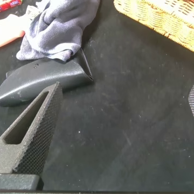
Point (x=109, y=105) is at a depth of 30.1 centimetres.
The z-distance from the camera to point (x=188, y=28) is 24.0 centimetres.
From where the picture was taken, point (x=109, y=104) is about 30.1 centimetres away.
